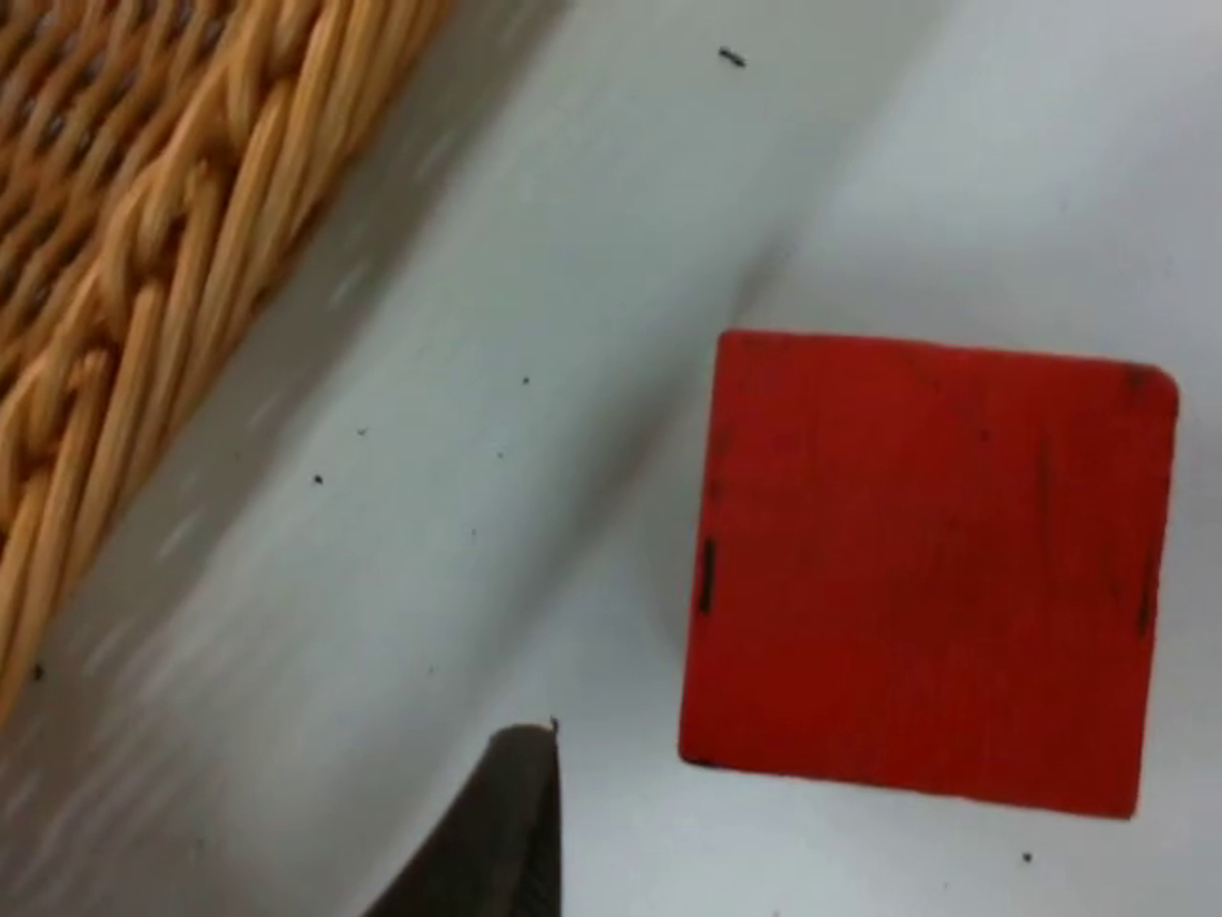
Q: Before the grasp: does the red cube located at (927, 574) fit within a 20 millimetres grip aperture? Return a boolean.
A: false
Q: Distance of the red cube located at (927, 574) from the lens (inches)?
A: 4.9 inches
